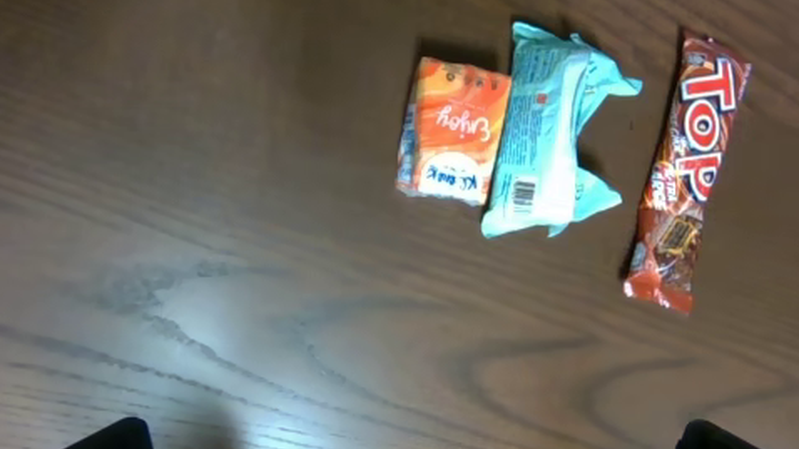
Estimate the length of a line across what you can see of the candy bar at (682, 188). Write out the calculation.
Actual size ~ 17.6 cm
Opposite edges: (655, 303), (717, 44)
Apparent size = sqrt((717 - 655)**2 + (303 - 44)**2) = 266 px
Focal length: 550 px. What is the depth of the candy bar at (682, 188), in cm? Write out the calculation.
Depth = focal length * actual size / apparent size = 550 * 17.6 / 266 = 36.4 cm
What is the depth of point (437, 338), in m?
0.353
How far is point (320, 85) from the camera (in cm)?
31.2
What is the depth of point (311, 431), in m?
0.345
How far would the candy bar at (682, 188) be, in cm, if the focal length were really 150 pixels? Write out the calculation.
Depth = focal length * actual size / apparent size = 150 * 17.6 / 266 = 9.9 cm
